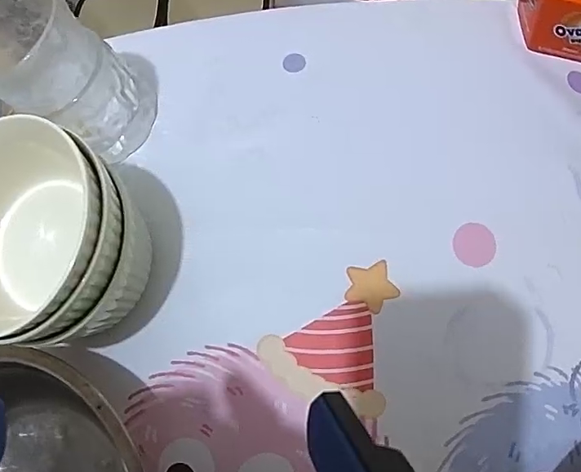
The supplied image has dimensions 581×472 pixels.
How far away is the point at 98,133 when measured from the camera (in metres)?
0.283

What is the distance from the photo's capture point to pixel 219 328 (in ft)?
0.891

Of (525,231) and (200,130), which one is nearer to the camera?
(525,231)

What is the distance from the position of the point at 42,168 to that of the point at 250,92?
136mm

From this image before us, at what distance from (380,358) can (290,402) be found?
0.171ft

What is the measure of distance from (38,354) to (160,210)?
11.5cm

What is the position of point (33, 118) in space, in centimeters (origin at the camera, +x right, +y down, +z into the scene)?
(-11.8, -5.8, 21.1)

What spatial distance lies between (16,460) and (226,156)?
0.238 metres

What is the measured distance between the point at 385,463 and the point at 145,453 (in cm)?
21.2

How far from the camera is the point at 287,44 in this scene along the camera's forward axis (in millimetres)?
315

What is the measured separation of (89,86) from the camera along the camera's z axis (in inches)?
9.97

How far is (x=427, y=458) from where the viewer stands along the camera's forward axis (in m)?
0.235

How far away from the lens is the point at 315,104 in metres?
0.300

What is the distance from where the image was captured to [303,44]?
31.3cm

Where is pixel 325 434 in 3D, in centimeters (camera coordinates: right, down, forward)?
(0.9, 4.2, 10.4)

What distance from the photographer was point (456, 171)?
0.899 ft

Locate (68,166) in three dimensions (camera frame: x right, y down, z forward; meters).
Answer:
(-0.118, -0.039, 0.250)

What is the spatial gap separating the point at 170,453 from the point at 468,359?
0.558ft

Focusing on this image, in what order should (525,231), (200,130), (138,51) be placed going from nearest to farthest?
(525,231) < (200,130) < (138,51)

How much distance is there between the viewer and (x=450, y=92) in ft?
0.943

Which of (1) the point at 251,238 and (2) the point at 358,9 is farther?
(2) the point at 358,9

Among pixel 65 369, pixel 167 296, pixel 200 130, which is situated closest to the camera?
pixel 65 369

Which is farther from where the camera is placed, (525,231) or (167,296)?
(167,296)
